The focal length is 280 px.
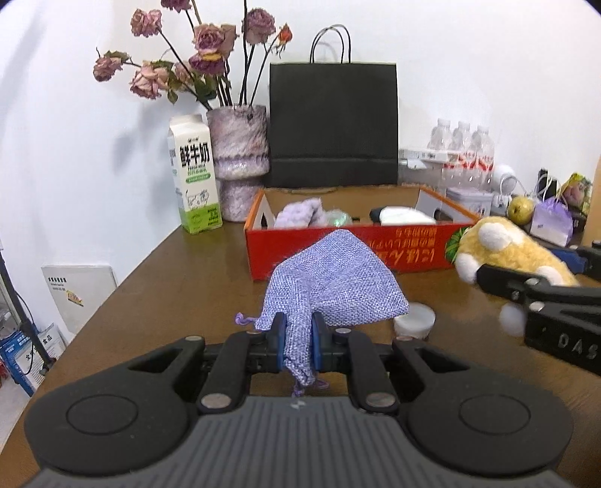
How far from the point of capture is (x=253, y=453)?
4.3 cm

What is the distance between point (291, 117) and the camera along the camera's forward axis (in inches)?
19.72

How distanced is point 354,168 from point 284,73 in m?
0.237

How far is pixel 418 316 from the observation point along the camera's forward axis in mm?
247

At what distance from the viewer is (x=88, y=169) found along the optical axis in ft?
2.088

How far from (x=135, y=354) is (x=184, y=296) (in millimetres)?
110

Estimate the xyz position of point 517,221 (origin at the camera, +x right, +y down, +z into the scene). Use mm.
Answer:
(511, -68, 507)

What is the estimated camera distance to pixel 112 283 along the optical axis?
0.783 meters

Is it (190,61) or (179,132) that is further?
(179,132)

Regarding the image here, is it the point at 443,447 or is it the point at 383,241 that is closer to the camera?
the point at 443,447

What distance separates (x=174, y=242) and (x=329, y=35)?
0.576m

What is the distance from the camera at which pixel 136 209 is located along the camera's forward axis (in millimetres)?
690

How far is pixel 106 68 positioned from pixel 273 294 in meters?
0.568

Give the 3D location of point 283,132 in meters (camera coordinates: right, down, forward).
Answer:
(-0.030, -0.229, 0.512)

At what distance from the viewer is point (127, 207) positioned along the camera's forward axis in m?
0.687

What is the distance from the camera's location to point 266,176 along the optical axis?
1.862 feet

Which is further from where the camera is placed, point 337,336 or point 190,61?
point 190,61

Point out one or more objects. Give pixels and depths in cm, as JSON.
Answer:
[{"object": "white cap", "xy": [415, 319], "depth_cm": 24.3}, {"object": "purple drawstring pouch", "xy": [334, 285], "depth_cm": 17.9}, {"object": "black paper bag", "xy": [332, 124], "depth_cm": 50.3}, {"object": "red cardboard box", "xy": [300, 239], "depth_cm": 32.7}, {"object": "milk carton", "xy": [194, 176], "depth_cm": 49.8}]
